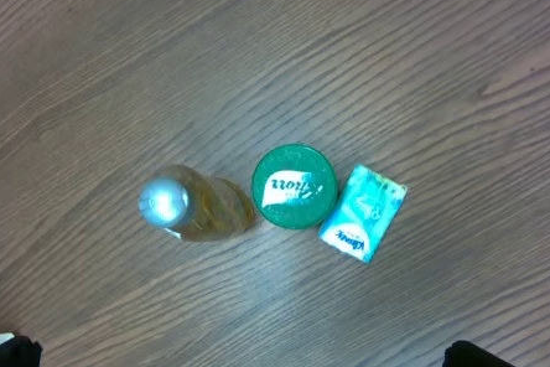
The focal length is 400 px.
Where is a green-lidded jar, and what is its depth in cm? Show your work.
Pixel: (295, 182)
Edges: (252, 186), (336, 186)
Span in pixels = 336 - 252 = 84 px
Actual span ≈ 6.3 cm
Depth = focal length × actual span / span in pixels = 400 × 6.3 / 84 = 30.0 cm
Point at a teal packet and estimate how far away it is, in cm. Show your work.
Pixel: (356, 226)
Edges: (342, 251), (383, 176)
Span in pixels = √((383 - 342)² + (251 - 176)²) = 85 px
Actual span ≈ 7.4 cm
Depth = focal length × actual span / span in pixels = 400 × 7.4 / 85 = 34.8 cm
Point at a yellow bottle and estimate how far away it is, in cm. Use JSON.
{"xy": [193, 203], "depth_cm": 24.0}
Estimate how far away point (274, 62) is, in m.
0.391
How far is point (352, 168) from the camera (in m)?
0.376
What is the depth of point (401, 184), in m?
0.368
